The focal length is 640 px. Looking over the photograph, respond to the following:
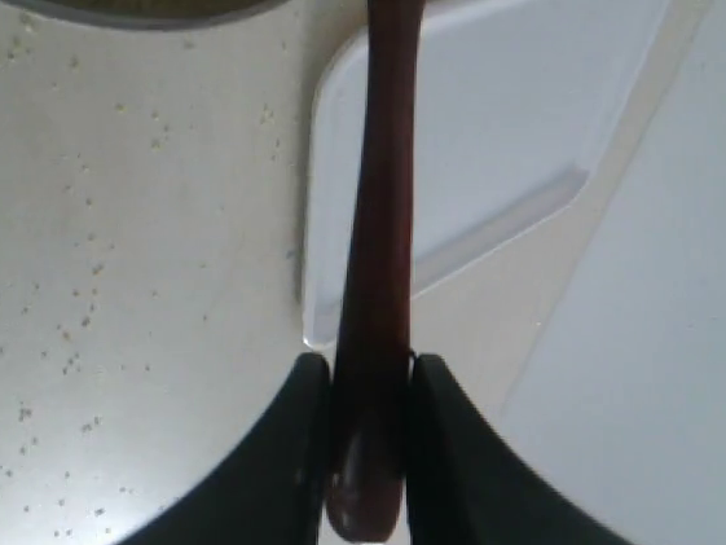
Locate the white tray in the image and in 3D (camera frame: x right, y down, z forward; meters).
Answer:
[517,118], at (0.089, -0.089, 0.362)

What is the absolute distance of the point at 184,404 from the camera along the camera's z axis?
32.5 centimetres

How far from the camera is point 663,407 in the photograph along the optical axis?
592 millimetres

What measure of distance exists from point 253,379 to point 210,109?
0.578 feet

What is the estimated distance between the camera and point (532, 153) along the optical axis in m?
0.402

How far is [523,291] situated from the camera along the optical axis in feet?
1.854

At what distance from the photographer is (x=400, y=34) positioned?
0.113 meters

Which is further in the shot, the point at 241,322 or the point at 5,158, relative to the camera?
the point at 241,322

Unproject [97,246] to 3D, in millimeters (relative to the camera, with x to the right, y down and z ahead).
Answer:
(-93, -9, 226)

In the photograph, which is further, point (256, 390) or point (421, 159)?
point (256, 390)

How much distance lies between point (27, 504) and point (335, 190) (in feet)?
0.636

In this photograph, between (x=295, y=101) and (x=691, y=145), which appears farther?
(x=691, y=145)

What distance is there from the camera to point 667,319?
21.97 inches

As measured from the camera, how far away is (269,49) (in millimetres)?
222

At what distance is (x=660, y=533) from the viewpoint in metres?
0.644

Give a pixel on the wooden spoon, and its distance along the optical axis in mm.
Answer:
(382,206), 112 mm

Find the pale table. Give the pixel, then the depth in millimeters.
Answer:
(78, 272), 228 millimeters

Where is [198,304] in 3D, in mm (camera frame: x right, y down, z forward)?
(-72, 14, 283)

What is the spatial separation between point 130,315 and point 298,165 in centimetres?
9.1

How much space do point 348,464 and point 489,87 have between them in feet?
0.852
